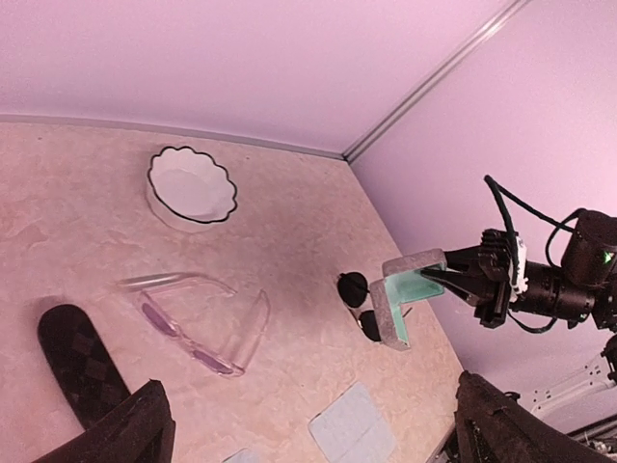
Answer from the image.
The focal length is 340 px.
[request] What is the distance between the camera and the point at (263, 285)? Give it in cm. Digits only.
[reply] 50.0
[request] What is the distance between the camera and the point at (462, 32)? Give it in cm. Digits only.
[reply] 68.8
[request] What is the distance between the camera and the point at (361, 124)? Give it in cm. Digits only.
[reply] 89.1
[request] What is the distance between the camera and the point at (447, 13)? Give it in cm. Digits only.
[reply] 61.0
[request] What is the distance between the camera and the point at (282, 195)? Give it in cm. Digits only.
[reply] 65.9
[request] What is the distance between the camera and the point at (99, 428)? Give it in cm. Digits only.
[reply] 6.2
